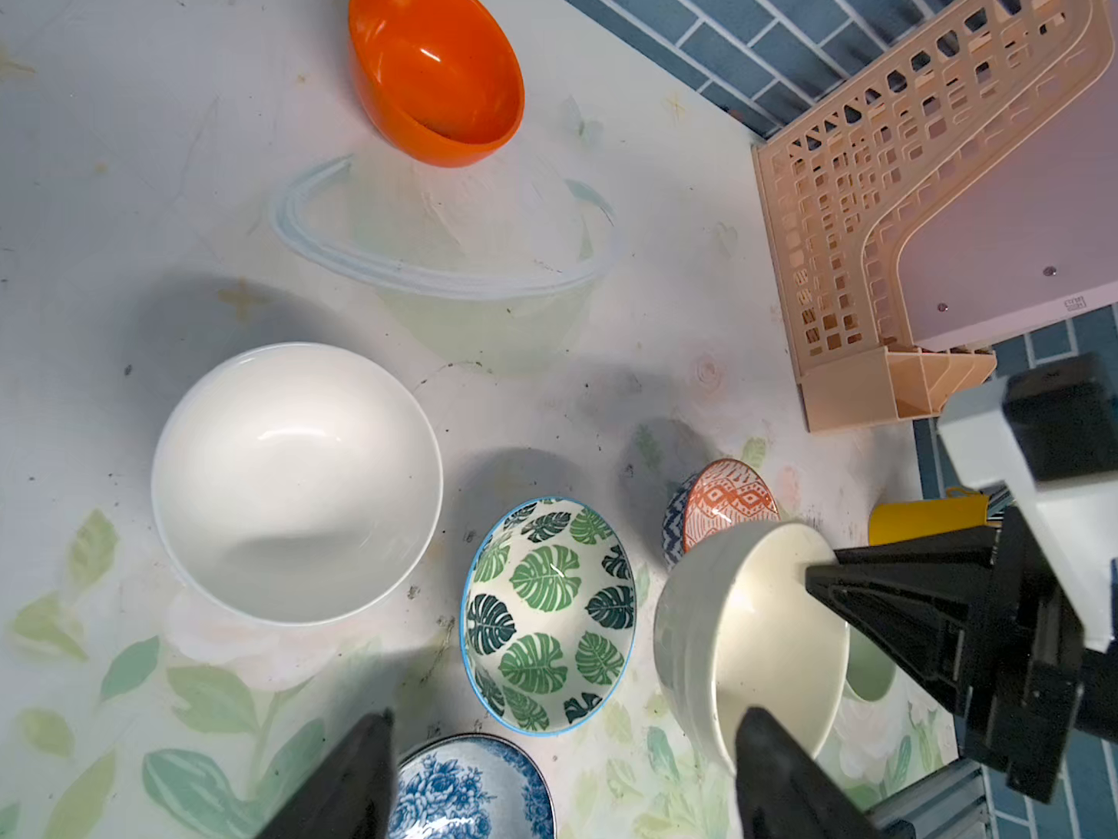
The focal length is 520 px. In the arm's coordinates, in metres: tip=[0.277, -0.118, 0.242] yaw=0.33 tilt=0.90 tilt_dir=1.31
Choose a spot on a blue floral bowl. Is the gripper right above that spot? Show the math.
Blue floral bowl: at (470, 784)
Going straight down, the gripper lands at: (345, 622)
Offset right in the picture: about 0.087 m
Offset up in the picture: about -0.092 m
Picture right, in the arm's axes = (cos(yaw), sin(yaw)) = (cos(0.33), sin(0.33)) = (0.946, 0.324)
Picture up, in the arm's axes = (-sin(yaw), cos(yaw)) = (-0.324, 0.946)
Move = offset right * picture right + offset up * picture up = 0.087 * (0.946, 0.324) + (-0.092) * (-0.324, 0.946) = (0.112, -0.059) m
Goal = tip + move = (0.277, -0.118) + (0.112, -0.059) = (0.389, -0.177) m
Length of the move = sqrt(0.112^2 + (-0.059)^2) = 0.127 m
Lined up (within 0.02 m)? 0.127 >= 0.02, so no
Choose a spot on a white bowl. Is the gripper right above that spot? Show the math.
White bowl: at (296, 474)
Going straight down, the gripper lands at: (345, 622)
Offset right in the picture: about -0.019 m
Offset up in the picture: about 0.067 m
Picture right, in the arm's axes = (cos(yaw), sin(yaw)) = (cos(0.33), sin(0.33)) = (0.946, 0.324)
Picture up, in the arm's axes = (-sin(yaw), cos(yaw)) = (-0.324, 0.946)
Move = offset right * picture right + offset up * picture up = -0.019 * (0.946, 0.324) + 0.067 * (-0.324, 0.946) = (-0.040, 0.057) m
Goal = tip + move = (0.277, -0.118) + (-0.040, 0.057) = (0.237, -0.061) m
Length of the move = sqrt((-0.040)^2 + 0.057^2) = 0.070 m
Lined up (within 0.02 m)? 0.070 >= 0.02, so no
